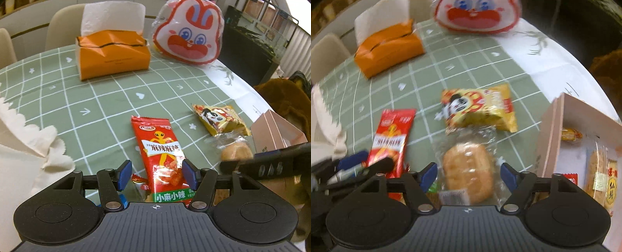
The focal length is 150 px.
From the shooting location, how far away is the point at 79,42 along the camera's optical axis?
0.207 m

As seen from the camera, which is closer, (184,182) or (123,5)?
(184,182)

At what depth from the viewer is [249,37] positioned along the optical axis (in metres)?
1.388

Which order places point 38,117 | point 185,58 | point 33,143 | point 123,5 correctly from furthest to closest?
1. point 185,58
2. point 123,5
3. point 38,117
4. point 33,143

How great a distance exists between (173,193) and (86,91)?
214mm

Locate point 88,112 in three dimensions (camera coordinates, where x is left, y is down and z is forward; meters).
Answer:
(0.103, -0.024, 0.205)

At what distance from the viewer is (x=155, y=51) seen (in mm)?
390

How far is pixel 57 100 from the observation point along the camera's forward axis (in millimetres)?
203

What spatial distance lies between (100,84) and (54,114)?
102 millimetres

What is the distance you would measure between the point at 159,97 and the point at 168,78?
2.83 inches

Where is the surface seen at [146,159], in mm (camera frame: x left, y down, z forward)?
(11, 34, 157)

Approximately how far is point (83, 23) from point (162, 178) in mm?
297

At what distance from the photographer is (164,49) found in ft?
1.161

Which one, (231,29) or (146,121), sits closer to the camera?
(146,121)

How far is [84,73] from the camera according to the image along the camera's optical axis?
234 mm

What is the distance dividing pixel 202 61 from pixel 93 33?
1.015ft

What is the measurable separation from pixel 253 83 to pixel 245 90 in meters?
1.622

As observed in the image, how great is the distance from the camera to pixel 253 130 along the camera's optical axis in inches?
10.57

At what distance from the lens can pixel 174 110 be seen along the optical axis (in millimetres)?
253

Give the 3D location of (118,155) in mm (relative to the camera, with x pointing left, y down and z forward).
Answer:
(47, 34, 177)

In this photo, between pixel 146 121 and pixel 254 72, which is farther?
pixel 254 72

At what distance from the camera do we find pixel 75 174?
3.34 inches

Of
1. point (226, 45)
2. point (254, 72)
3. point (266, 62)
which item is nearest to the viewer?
point (266, 62)
